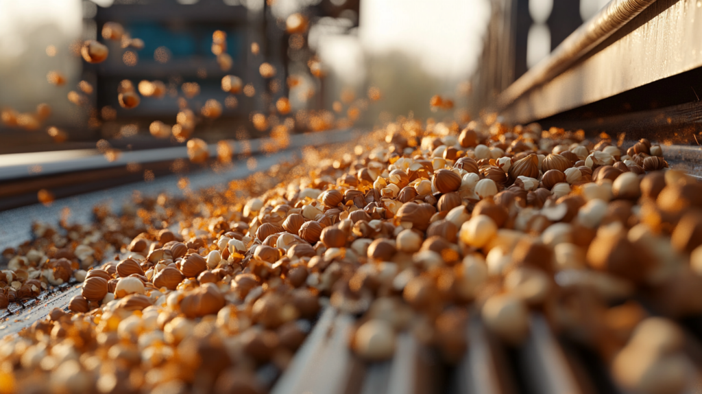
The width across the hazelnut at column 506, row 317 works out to 1.5 centimeters.
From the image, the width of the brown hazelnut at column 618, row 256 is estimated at 1.2 centimeters.
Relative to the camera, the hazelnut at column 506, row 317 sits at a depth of 13.8 centimeters.
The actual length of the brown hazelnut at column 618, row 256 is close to 1.8 centimeters.
